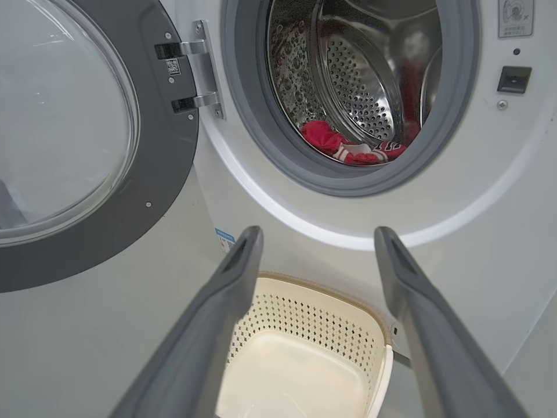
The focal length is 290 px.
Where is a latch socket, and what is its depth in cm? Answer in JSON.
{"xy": [514, 78], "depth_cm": 21.7}
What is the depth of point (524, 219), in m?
0.247
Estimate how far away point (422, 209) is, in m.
0.318
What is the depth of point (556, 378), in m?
0.419
